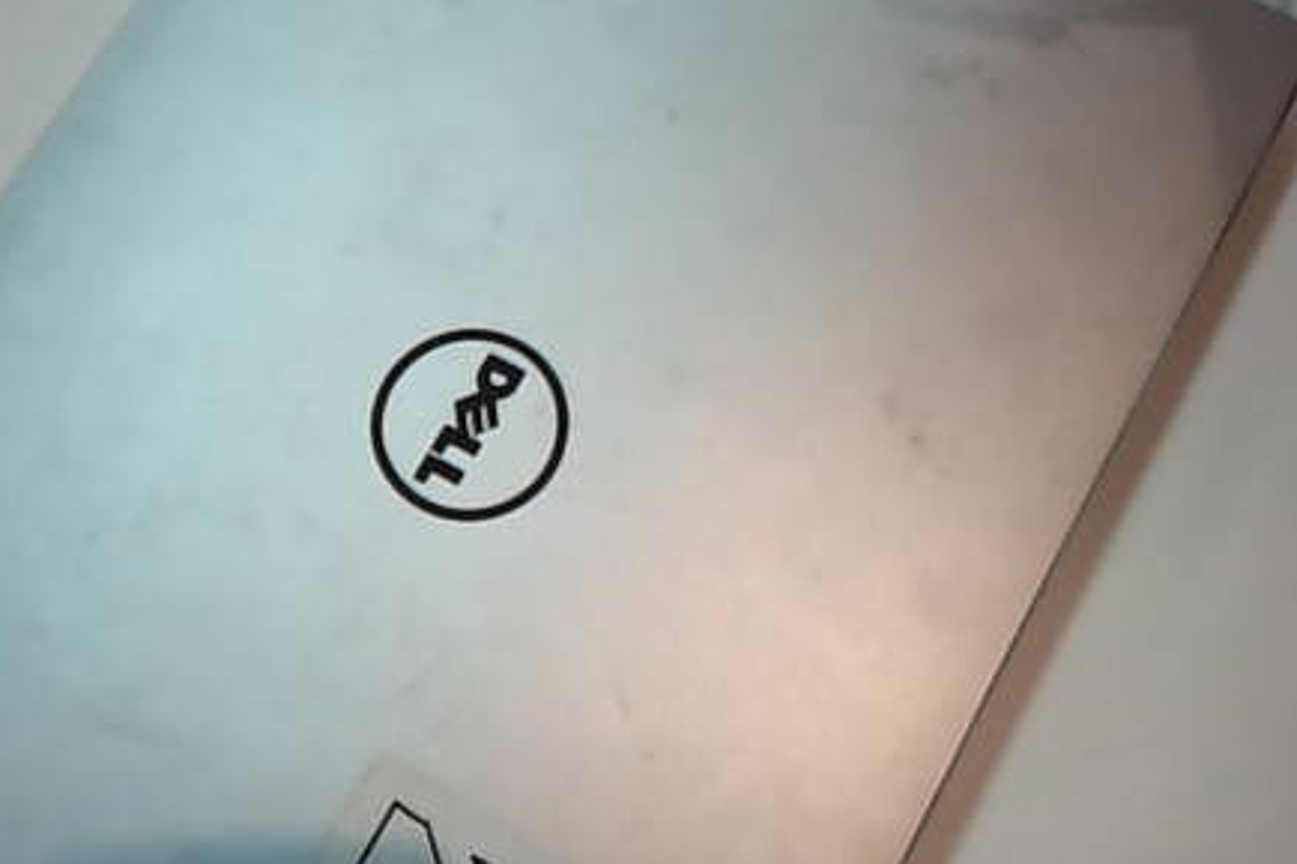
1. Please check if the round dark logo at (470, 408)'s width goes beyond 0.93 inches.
Yes.
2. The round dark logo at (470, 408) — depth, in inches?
10.8 inches.
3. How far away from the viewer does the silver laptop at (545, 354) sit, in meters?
0.276 meters.
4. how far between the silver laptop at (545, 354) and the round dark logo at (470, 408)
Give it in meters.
0.019 meters.
